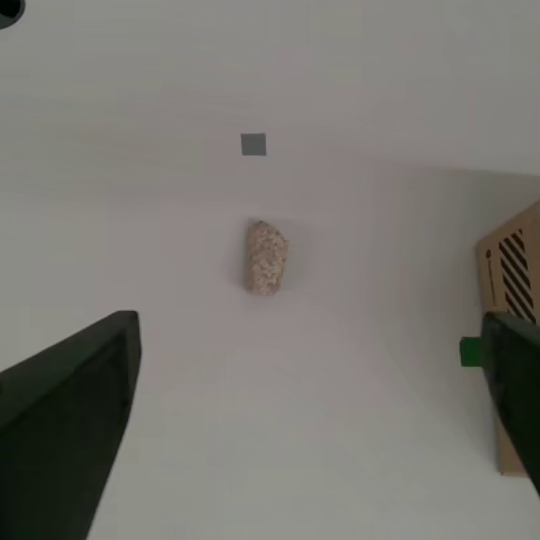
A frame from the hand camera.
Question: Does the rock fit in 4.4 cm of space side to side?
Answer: Yes

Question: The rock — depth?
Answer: 42.3 cm

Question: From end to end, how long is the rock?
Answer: 5.8 cm

